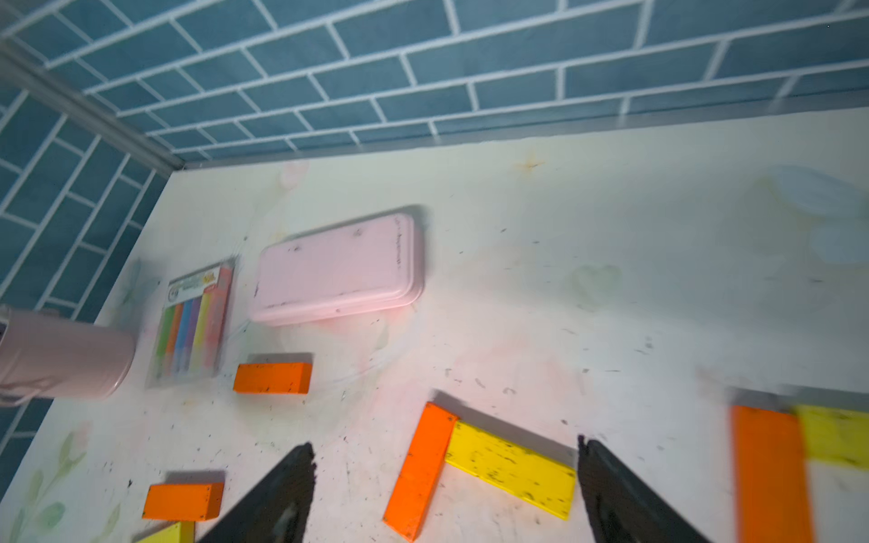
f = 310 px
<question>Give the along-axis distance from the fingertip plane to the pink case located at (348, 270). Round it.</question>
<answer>roughly 9 inches</answer>
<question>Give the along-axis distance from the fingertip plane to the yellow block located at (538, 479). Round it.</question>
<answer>roughly 3 inches</answer>
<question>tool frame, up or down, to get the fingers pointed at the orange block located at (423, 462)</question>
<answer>down</answer>
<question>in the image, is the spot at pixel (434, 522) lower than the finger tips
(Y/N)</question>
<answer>Y</answer>
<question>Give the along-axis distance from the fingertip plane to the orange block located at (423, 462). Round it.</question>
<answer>roughly 4 inches</answer>
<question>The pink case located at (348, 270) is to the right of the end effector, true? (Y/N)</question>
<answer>N</answer>
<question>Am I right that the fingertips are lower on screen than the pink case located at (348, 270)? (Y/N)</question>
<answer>Y</answer>
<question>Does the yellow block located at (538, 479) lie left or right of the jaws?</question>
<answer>right</answer>
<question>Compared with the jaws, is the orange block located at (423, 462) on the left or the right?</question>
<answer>left</answer>
